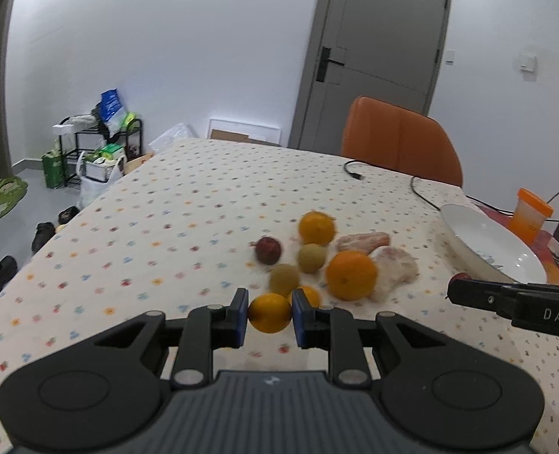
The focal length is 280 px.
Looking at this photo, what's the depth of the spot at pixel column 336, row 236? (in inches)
Maybe 12.6 in.
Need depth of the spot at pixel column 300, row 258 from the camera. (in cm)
24.7 cm, roughly.
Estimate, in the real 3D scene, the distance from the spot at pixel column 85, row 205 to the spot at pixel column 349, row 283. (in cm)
Somewhere around 175.2 cm.
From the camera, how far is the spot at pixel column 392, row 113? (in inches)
Maybe 29.4 in.
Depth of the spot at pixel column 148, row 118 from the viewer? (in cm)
About 164.5 cm.
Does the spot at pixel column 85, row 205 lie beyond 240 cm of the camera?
no
